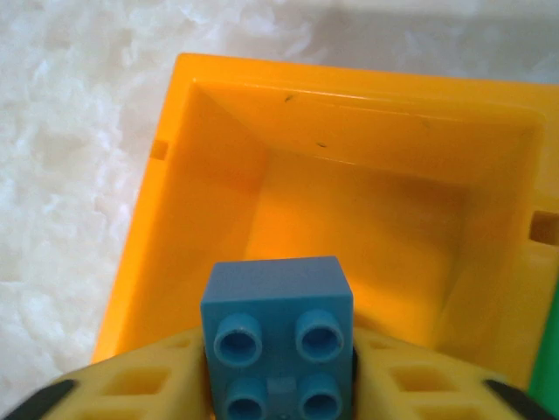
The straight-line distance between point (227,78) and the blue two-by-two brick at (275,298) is 8 cm.
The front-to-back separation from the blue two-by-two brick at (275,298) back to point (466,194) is 8 cm.
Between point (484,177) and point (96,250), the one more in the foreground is point (484,177).
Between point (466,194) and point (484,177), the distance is 2 cm.
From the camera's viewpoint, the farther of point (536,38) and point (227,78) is point (536,38).
